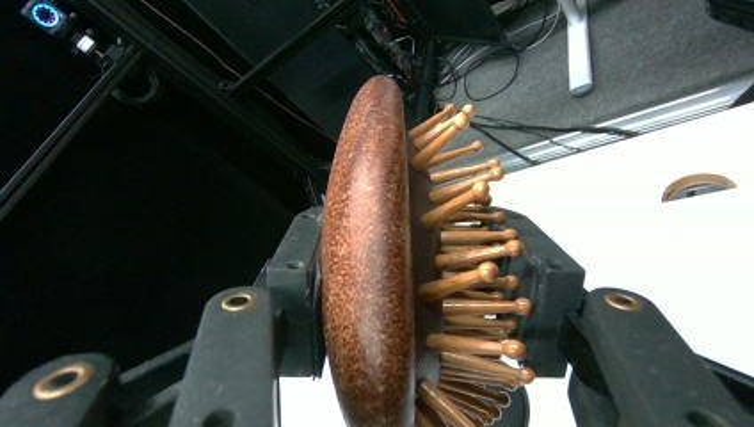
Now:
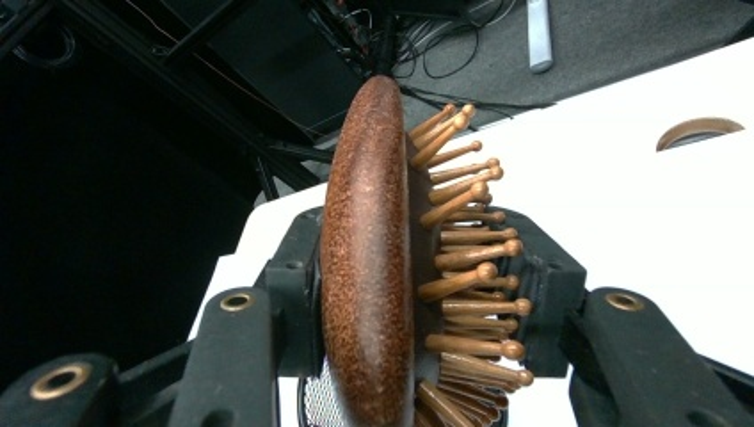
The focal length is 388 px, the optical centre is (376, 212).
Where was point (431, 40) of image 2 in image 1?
[472, 63]
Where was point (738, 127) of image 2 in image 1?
[732, 184]
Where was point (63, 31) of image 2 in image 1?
[148, 72]
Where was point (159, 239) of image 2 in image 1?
[221, 253]
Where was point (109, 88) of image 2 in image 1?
[182, 118]
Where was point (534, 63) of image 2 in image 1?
[574, 86]
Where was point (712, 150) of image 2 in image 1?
[705, 203]
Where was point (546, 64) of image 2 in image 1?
[587, 88]
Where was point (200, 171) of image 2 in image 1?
[256, 191]
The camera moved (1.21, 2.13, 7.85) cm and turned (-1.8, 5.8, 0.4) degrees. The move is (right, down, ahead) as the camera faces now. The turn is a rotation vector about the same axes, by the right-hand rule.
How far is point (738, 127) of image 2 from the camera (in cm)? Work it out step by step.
In image 1: (732, 184)
Lens distortion: small
Without the rotation = (732, 184) rotated by (1.8, -5.8, -0.4) degrees = (666, 172)
Shift in x = 666 - 738 = -72 px
Pixels from centre = 666 - 376 = 290 px
Depth = (focal length * move right - pixels from centre * move ahead) / shift = (388 * 1.21 - 290 * 7.85) / (-72) = (469.48 - 2276.5) / (-72) = -1807.02 / (-72) = 25.1 cm
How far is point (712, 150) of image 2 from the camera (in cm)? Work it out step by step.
In image 1: (705, 203)
Lens distortion: small
Without the rotation = (705, 203) rotated by (1.8, -5.8, -0.4) degrees = (643, 190)
Shift in x = 643 - 712 = -69 px
Pixels from centre = 643 - 376 = 267 px
Depth = (focal length * move right - pixels from centre * move ahead) / shift = (388 * 1.21 - 267 * 7.85) / (-69) = (469.48 - 2095.95) / (-69) = -1626.47 / (-69) = 23.6 cm
